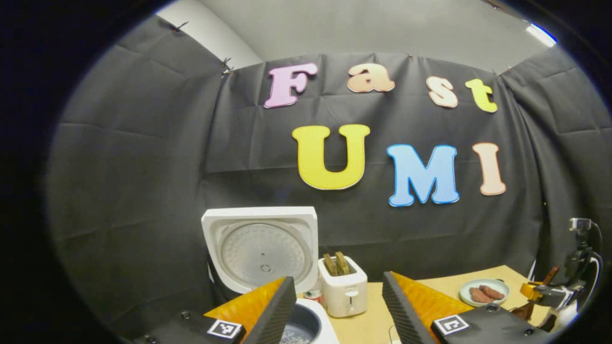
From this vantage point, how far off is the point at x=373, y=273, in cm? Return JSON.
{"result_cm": 77.6}
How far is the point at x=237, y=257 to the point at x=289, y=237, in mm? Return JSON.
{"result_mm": 147}
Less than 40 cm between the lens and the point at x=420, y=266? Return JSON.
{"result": false}
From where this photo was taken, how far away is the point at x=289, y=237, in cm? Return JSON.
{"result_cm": 41.1}
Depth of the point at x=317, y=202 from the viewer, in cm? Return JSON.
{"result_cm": 88.9}
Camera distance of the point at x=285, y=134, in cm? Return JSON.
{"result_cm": 98.2}
